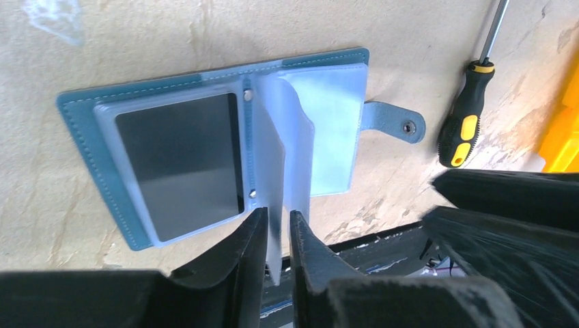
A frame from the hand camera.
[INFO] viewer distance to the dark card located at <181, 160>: 14.9 cm.
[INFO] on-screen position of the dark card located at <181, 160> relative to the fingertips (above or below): Above.
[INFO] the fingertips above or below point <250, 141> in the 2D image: Below.
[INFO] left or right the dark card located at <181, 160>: Left.
